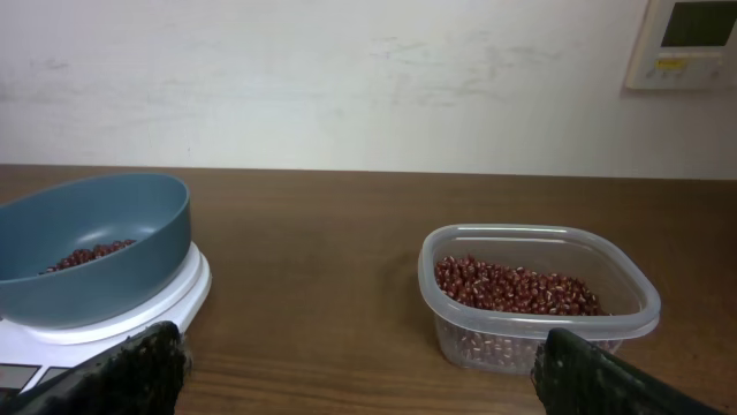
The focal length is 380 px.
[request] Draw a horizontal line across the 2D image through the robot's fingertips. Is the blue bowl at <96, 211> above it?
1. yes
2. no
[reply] 1
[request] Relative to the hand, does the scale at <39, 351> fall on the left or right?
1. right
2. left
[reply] 2
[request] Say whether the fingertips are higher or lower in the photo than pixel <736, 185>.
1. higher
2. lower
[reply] 2
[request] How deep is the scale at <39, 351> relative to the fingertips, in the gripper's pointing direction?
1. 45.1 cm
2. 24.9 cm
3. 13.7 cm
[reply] 3
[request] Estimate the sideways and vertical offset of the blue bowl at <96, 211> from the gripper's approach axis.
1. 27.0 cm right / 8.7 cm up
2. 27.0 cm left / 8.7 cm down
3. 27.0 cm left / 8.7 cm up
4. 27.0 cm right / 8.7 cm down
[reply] 2
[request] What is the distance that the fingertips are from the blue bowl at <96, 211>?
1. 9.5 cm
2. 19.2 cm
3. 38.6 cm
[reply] 3
